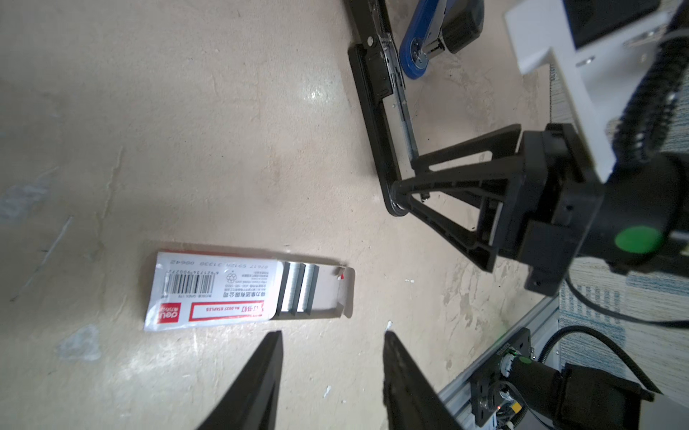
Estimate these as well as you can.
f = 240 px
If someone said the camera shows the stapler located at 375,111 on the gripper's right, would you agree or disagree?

Agree.

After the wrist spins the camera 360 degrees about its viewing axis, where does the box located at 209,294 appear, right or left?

Left.

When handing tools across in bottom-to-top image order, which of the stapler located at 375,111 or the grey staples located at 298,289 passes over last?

The stapler.

